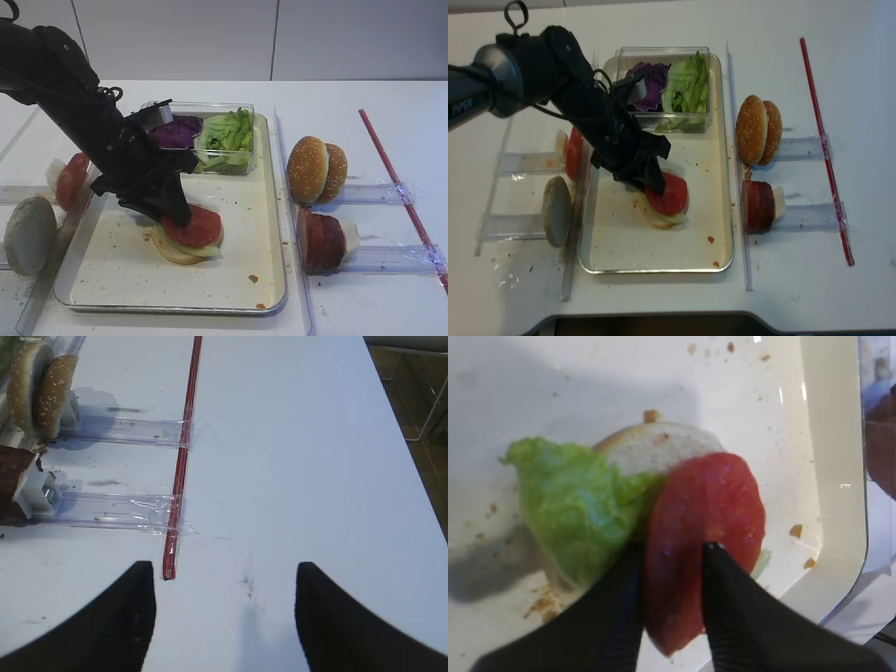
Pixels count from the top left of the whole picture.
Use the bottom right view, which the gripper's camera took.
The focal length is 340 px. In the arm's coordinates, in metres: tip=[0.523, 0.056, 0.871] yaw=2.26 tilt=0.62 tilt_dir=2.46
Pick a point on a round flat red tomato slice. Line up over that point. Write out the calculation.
Round flat red tomato slice: at (703, 534)
Spot straight below the gripper: (675, 566)
Offset right in the image: about 0.010 m
Offset up in the image: about 0.012 m
Image right, in the arm's axes = (cos(yaw), sin(yaw)) = (cos(2.26), sin(2.26)) = (-0.636, 0.772)
Image up, in the arm's axes = (-sin(yaw), cos(yaw)) = (-0.772, -0.636)
Move = offset right * image right + offset up * image up = 0.010 * (-0.636, 0.772) + 0.012 * (-0.772, -0.636) = (-0.016, 0.000) m
New position = tip + move = (0.523, 0.056) + (-0.016, 0.000) = (0.507, 0.056) m
Distance to move = sqrt((-0.016)^2 + 0.000^2) = 0.016 m
Lined up already (within 0.02 m)? 0.016 < 0.02, so yes
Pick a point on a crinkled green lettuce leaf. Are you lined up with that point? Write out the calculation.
Crinkled green lettuce leaf: at (571, 507)
Spot straight below the gripper: (675, 566)
Offset right in the image: about -0.033 m
Offset up in the image: about 0.027 m
Image right, in the arm's axes = (cos(yaw), sin(yaw)) = (cos(2.26), sin(2.26)) = (-0.636, 0.772)
Image up, in the arm's axes = (-sin(yaw), cos(yaw)) = (-0.772, -0.636)
Move = offset right * image right + offset up * image up = -0.033 * (-0.636, 0.772) + 0.027 * (-0.772, -0.636) = (0.000, -0.043) m
New position = tip + move = (0.523, 0.056) + (0.000, -0.043) = (0.523, 0.013) m
Distance to move = sqrt(0.000^2 + (-0.043)^2) = 0.043 m
Lined up (within 0.02 m)? 0.043 >= 0.02, so no
